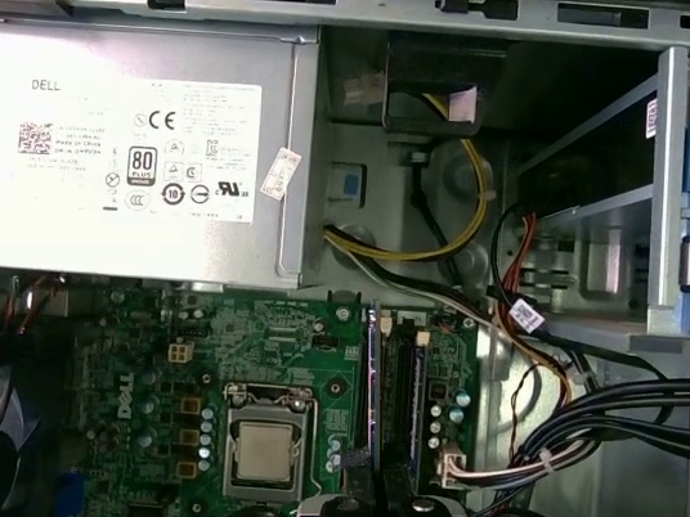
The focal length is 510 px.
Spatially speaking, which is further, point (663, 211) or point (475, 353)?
point (475, 353)

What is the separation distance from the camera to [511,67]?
0.184 meters

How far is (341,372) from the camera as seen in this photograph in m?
0.293

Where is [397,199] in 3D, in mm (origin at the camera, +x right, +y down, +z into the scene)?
(31, -35, 308)

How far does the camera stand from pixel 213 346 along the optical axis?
11.58 inches

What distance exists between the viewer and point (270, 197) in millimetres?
156

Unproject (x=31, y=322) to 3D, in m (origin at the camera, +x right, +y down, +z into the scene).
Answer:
(-0.151, 0.031, 0.244)

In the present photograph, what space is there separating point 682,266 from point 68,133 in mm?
191

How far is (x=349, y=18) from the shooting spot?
0.150 meters

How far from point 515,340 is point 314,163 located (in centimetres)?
16.0

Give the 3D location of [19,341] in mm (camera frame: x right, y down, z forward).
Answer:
(-141, 36, 219)

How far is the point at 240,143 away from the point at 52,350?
153mm

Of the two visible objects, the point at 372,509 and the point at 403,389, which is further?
the point at 403,389

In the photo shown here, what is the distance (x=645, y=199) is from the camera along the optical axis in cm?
16.6

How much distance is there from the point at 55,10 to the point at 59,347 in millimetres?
157

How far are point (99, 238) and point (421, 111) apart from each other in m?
0.108

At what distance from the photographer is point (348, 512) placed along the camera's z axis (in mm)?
104

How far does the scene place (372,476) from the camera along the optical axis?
132 millimetres

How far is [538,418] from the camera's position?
30.6 cm

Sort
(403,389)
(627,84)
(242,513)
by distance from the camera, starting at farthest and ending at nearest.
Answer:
(403,389) → (627,84) → (242,513)

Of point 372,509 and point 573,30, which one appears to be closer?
point 372,509

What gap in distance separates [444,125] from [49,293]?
21.7cm

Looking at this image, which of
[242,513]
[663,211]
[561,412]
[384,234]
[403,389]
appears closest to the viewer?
[242,513]
